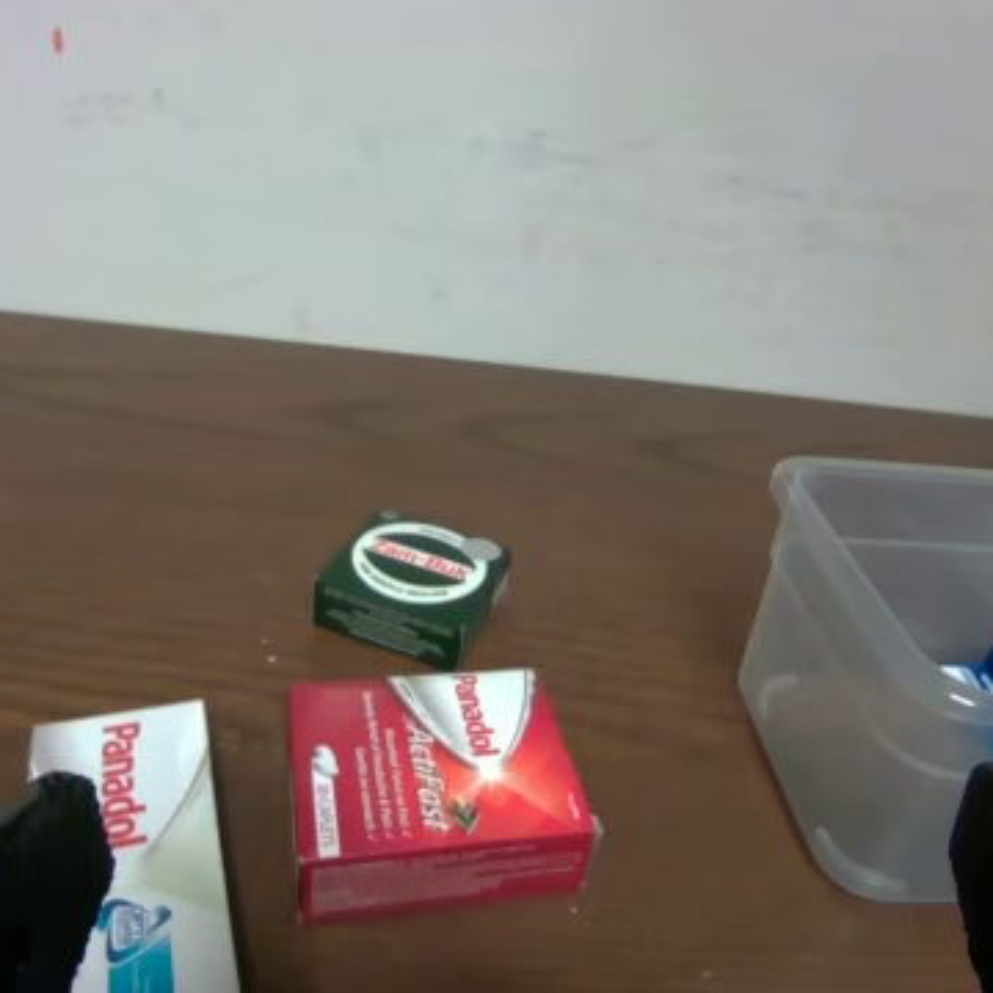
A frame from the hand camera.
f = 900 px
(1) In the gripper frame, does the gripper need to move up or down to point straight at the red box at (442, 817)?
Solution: In the gripper's frame, the vertical direction toward the red box at (442, 817) is down.
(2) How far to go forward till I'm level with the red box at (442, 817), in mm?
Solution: That'd be 123mm.
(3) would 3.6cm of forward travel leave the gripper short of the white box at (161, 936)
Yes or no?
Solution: yes
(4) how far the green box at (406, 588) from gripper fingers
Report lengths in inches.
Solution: It's 10.5in.
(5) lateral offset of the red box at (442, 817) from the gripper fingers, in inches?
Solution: 0.8in to the left to line up with the red box at (442, 817).
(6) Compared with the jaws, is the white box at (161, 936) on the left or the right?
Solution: Hmm, left.
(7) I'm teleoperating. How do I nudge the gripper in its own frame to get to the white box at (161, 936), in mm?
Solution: The TCP reaches the white box at (161, 936) after a tool-frame translation of 86mm to the left, 122mm down and 80mm forward.
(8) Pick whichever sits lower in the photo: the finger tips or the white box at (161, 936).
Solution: In the photo, the white box at (161, 936) appears lower than the finger tips.
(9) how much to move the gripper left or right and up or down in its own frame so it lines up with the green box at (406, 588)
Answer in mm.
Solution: Aligning the claw with the green box at (406, 588) in the gripper's own frame takes 41mm to the left and 117mm down.
